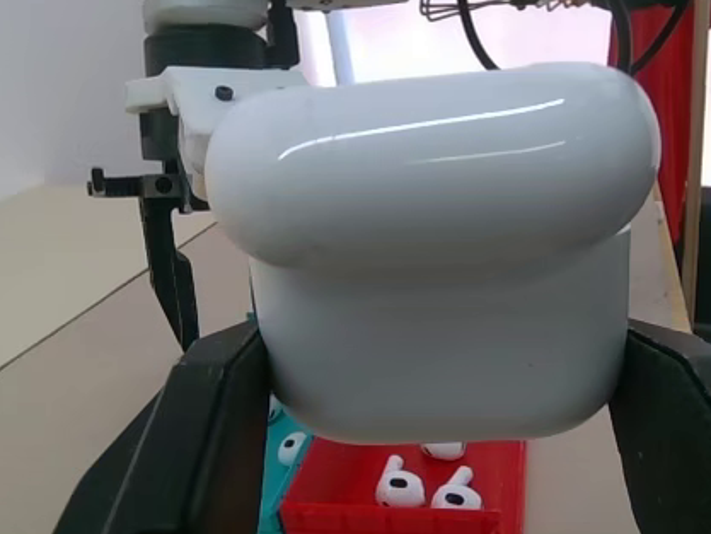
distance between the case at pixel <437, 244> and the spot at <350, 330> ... 0.7 inches
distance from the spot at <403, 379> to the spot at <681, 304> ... 12.0 inches
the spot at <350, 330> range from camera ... 3.5 inches
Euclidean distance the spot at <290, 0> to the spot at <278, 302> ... 9.1 inches
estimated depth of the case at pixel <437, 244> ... 3.0 inches
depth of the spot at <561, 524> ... 8.5 inches
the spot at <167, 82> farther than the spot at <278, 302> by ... 6.8 inches
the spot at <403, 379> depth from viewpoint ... 3.6 inches
